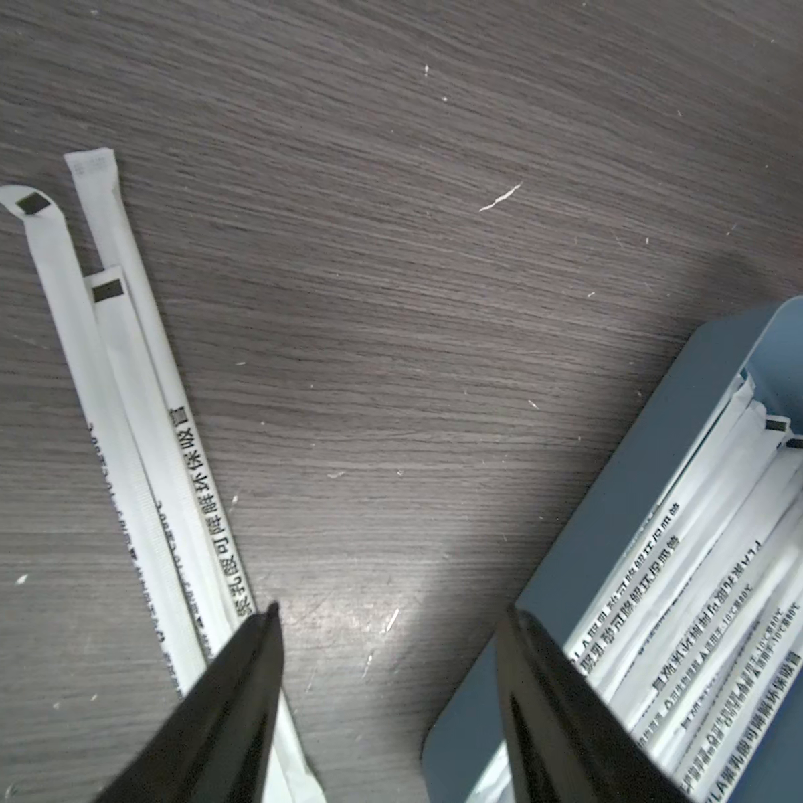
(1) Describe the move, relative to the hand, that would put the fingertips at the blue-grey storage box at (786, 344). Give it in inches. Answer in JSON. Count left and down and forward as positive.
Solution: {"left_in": -7.8, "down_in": -0.3, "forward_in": 5.6}
